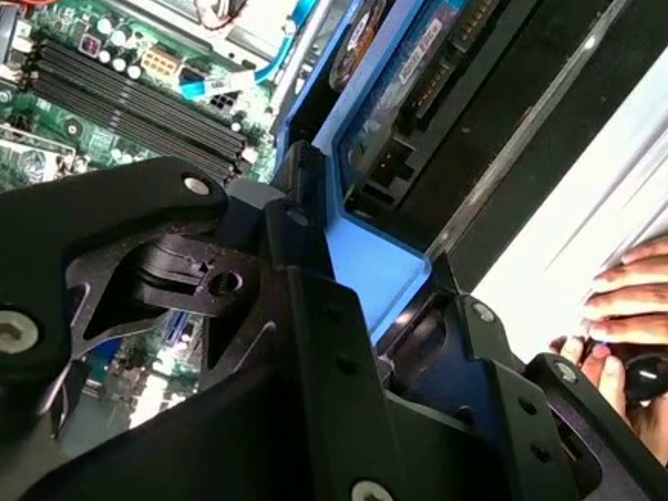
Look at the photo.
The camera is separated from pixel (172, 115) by 0.36 meters.
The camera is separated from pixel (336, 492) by 0.06 meters.
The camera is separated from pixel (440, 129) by 0.13 meters.
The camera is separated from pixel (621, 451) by 0.11 meters.
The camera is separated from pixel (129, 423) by 0.43 meters.
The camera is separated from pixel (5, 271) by 0.07 meters.
